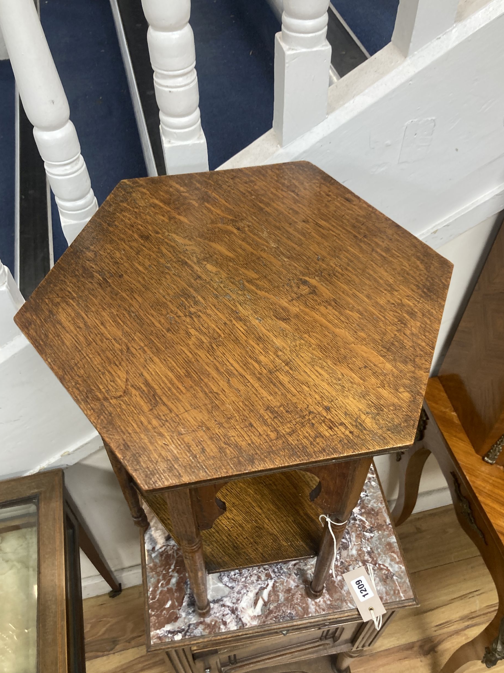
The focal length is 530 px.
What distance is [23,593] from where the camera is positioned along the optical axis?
105 centimetres

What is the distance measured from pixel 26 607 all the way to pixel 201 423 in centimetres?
80

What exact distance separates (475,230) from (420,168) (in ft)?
0.86

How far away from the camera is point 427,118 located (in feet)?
2.58

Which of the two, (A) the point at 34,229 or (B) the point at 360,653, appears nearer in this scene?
(A) the point at 34,229

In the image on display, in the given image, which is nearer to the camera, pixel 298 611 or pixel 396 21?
pixel 396 21

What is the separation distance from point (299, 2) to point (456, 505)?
1046 millimetres

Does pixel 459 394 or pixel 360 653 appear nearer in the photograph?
pixel 459 394

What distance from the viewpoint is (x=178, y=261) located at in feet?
2.10

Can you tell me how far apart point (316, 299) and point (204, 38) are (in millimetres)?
907

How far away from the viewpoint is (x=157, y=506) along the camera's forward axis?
2.75ft

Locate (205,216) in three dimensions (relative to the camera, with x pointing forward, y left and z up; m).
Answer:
(0.69, 0.06, 0.15)

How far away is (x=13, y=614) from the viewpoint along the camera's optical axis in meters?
1.04

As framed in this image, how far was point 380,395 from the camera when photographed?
1.72 ft

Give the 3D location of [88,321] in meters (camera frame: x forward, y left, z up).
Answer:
(0.58, 0.18, 0.02)

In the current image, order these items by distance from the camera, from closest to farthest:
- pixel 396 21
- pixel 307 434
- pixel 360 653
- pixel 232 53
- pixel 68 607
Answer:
pixel 307 434, pixel 396 21, pixel 68 607, pixel 232 53, pixel 360 653

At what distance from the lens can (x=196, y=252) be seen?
2.13 feet

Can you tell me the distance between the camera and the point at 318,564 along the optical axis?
875 mm

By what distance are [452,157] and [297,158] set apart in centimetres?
26

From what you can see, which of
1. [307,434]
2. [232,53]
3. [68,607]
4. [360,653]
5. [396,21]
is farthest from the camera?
[360,653]

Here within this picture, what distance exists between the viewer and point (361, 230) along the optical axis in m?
0.67

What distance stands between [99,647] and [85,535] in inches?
19.7

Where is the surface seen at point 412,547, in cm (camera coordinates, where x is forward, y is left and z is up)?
(167, -51, -67)
